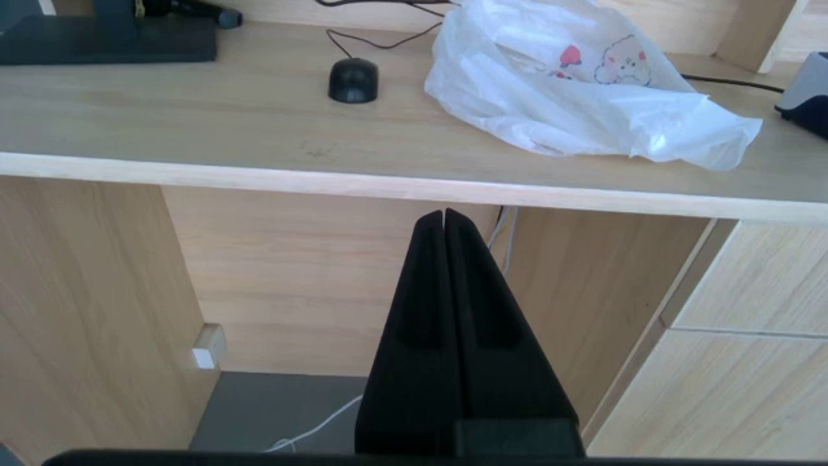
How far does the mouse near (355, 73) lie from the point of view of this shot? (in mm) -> 424 mm
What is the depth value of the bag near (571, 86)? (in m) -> 0.301 m
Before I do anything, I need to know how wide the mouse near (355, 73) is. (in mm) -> 49 mm
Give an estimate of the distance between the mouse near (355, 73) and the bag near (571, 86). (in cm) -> 22.2 cm
